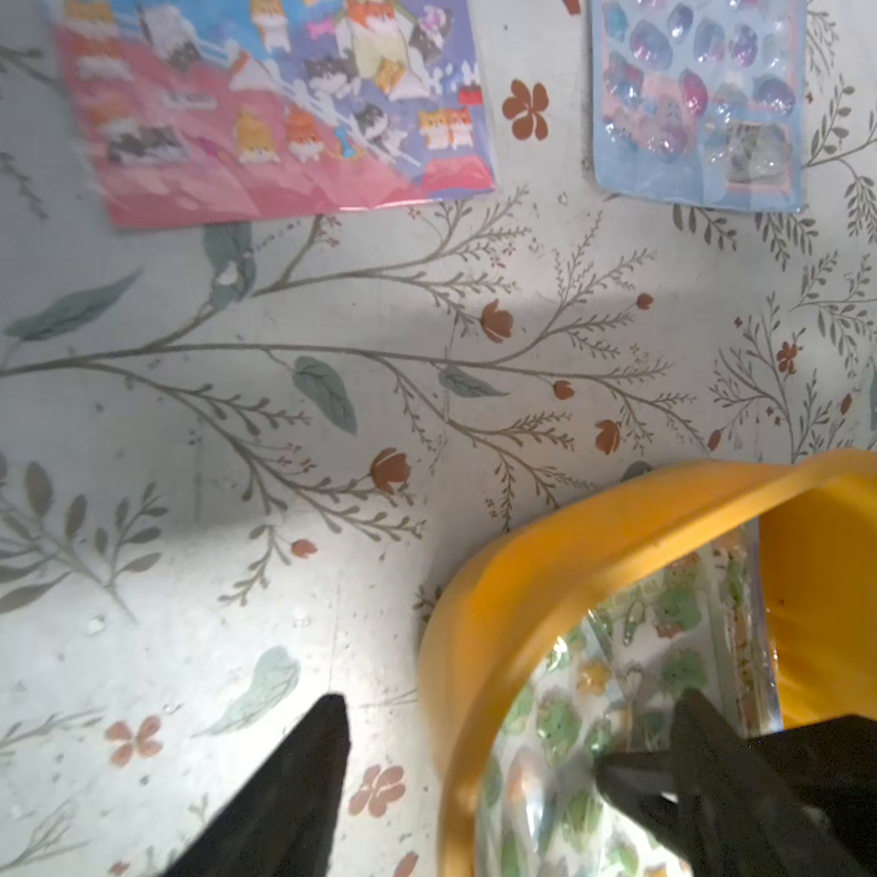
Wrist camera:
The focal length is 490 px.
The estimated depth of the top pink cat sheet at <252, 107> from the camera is 11.8 centimetres.
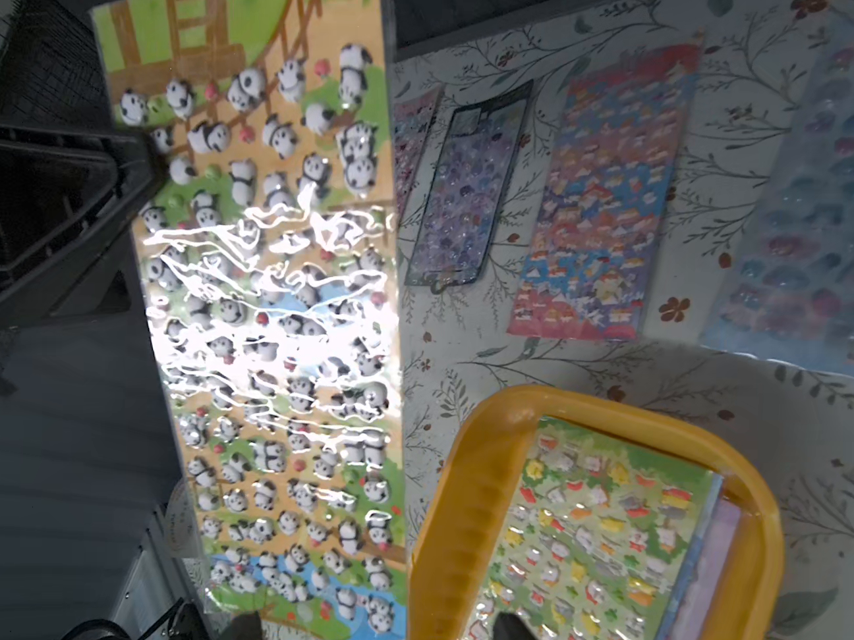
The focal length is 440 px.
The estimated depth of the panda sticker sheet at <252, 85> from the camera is 12.4 centimetres.
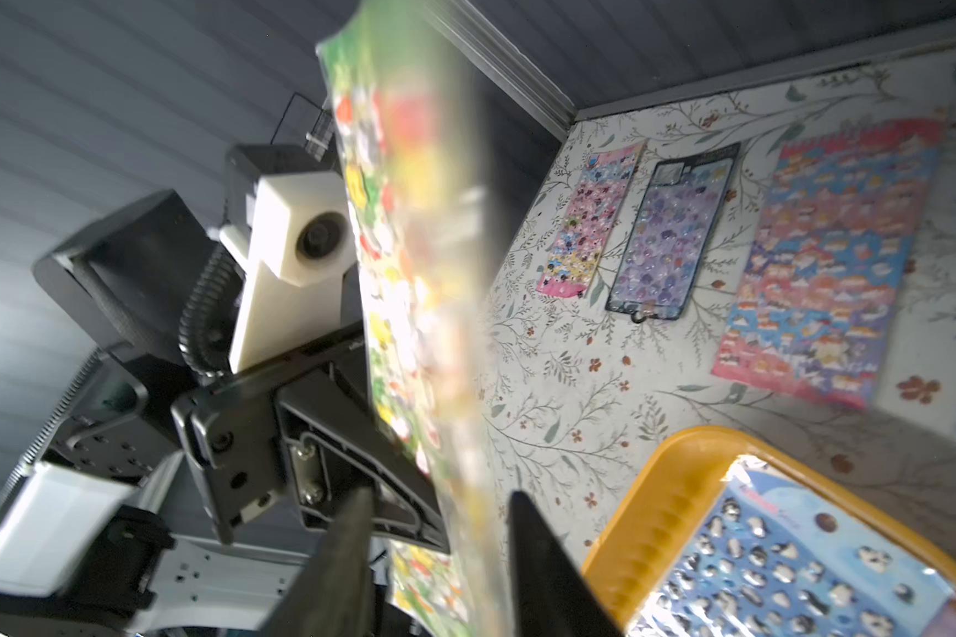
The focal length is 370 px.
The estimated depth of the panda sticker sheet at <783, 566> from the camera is 23.2 centimetres.
